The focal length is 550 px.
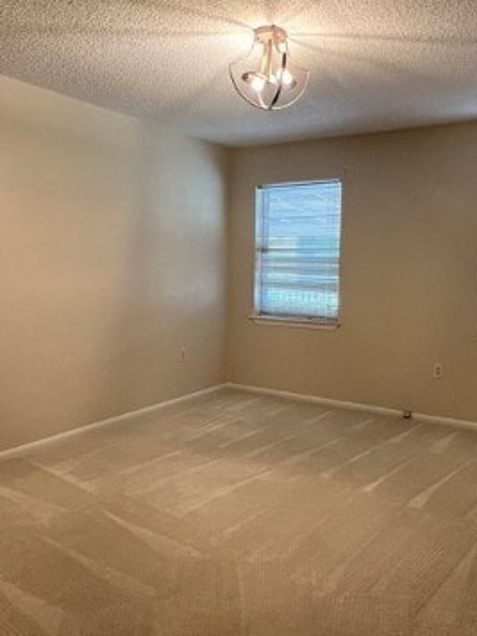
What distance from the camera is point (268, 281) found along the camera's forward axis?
18.8 feet

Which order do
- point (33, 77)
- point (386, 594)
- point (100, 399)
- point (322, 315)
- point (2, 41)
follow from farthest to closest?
point (322, 315) → point (100, 399) → point (33, 77) → point (2, 41) → point (386, 594)

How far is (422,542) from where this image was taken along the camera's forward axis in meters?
2.73

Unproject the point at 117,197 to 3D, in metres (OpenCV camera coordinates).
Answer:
(-1.00, -1.00, 4.51)

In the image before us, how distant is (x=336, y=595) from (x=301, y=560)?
0.30 metres

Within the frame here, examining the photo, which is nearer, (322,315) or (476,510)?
(476,510)

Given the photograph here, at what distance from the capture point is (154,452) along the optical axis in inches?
156

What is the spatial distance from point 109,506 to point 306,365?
9.20 feet

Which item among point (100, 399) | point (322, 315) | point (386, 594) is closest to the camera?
point (386, 594)

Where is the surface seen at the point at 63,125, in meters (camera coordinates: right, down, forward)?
(-1.30, -1.42, 4.04)

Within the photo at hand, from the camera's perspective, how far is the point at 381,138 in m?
4.91

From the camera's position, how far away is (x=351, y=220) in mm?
5115

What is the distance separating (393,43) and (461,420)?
10.2ft

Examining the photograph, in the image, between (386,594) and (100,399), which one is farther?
(100,399)

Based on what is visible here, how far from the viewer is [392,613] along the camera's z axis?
86.2 inches

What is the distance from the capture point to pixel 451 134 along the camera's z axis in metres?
4.56

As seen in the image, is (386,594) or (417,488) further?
(417,488)

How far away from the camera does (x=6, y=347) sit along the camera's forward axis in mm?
3800

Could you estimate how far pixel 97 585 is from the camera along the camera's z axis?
93.6 inches

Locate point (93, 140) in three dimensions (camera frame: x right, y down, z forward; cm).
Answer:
(-113, -140, 427)

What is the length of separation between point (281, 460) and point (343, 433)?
823mm

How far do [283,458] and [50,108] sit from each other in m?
3.02

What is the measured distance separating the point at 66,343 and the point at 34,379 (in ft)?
1.23
